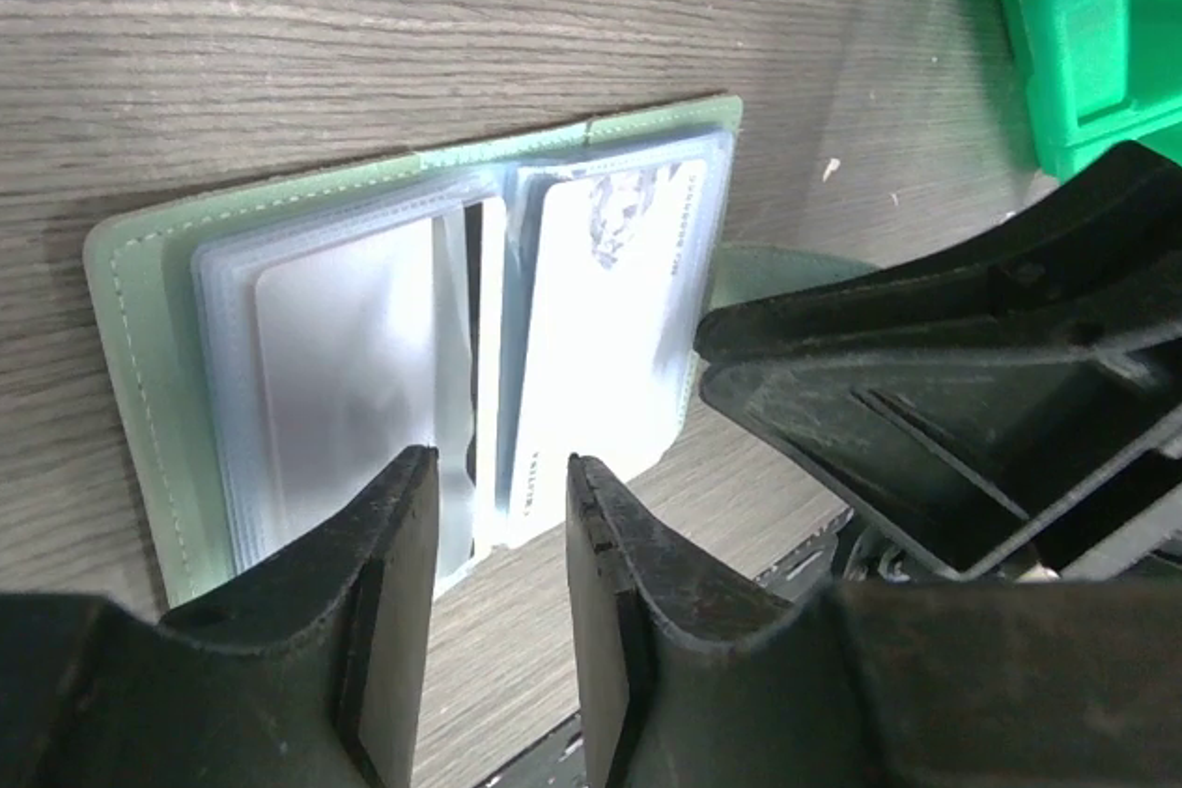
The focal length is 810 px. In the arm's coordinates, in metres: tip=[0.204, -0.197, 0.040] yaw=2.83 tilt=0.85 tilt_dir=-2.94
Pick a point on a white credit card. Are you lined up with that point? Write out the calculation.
White credit card: pixel (613, 312)
Going straight down, the gripper lands at: (422, 420)
Offset right in the picture ≈ 0.054 m
Offset up in the picture ≈ 0.008 m
Picture right, in the arm's axes = (cos(yaw), sin(yaw)) = (cos(2.83), sin(2.83)) = (-0.952, 0.307)
Picture up, in the arm's axes = (-sin(yaw), cos(yaw)) = (-0.307, -0.952)
Move = offset right × picture right + offset up × picture up = 0.054 × (-0.952, 0.307) + 0.008 × (-0.307, -0.952) = (-0.054, 0.009) m
Target = tip + move = (0.204, -0.197) + (-0.054, 0.009) = (0.150, -0.188) m
Length of the move = √((-0.054)² + 0.009²) = 0.055 m
Lined up (within 0.02 m)? 0.055 ≥ 0.02, so no
